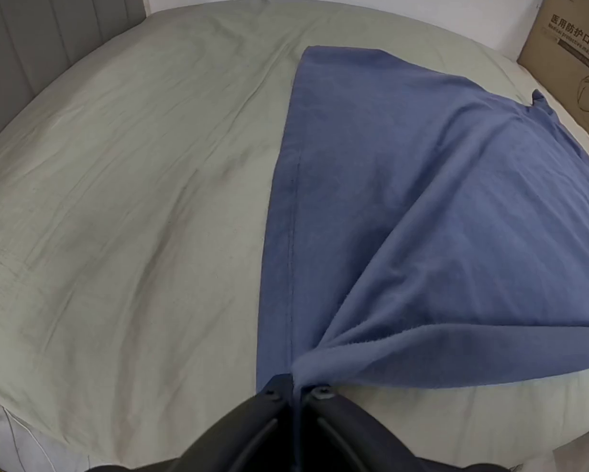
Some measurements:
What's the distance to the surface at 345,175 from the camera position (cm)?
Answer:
Looks like 20.8cm.
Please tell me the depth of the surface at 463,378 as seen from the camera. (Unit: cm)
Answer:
Approximately 12.4cm.
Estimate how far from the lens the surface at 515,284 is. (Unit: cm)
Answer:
That's 16.2cm.
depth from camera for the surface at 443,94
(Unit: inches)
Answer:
Around 12.3in.
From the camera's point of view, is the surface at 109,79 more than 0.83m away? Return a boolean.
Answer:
False
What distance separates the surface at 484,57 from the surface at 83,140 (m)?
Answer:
About 0.973m, straight-line.
